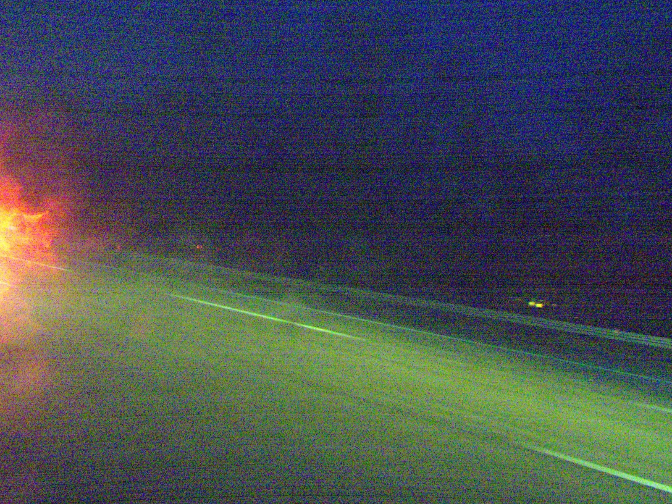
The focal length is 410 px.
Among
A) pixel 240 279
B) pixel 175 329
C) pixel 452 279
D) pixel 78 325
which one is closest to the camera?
pixel 78 325

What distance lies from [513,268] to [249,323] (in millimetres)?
26059

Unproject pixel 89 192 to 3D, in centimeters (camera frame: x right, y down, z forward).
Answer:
(-3089, -724, 5093)

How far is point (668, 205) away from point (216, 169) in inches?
1795

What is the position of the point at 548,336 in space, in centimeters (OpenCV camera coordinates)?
(725, 279, 1441)

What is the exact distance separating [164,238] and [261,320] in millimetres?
33635

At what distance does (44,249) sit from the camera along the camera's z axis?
3048cm

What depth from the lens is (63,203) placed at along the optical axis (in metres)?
46.8

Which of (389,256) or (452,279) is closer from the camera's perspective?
(452,279)

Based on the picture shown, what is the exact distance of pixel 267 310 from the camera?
504 inches

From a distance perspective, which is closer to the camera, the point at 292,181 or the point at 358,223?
the point at 358,223

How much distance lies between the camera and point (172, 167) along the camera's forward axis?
4054 cm

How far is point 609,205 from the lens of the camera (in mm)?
41623

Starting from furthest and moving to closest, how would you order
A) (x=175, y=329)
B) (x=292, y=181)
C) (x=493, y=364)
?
(x=292, y=181), (x=493, y=364), (x=175, y=329)

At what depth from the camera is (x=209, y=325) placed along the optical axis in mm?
8550

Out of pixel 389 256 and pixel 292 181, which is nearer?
pixel 292 181

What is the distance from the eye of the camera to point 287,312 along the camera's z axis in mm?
12928

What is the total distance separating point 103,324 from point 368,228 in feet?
78.8

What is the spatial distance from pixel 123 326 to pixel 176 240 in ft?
116

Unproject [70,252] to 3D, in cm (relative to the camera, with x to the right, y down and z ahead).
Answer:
(-1894, 0, 2881)

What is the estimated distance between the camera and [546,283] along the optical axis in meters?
30.1

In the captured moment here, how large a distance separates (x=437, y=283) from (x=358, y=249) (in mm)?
8596

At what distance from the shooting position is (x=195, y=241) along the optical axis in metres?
41.2
